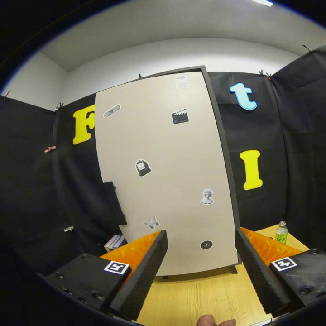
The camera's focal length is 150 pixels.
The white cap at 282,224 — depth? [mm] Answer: It's 456 millimetres away.
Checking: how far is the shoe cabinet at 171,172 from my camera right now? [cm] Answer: Maybe 35.1 centimetres.
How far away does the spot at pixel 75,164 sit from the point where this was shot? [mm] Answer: Estimated at 878 millimetres.
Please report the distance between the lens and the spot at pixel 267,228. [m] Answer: Close to 0.692 metres.
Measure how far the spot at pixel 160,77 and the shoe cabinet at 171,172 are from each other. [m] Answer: Close to 0.297 metres.
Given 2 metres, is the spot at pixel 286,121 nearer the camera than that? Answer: Yes.
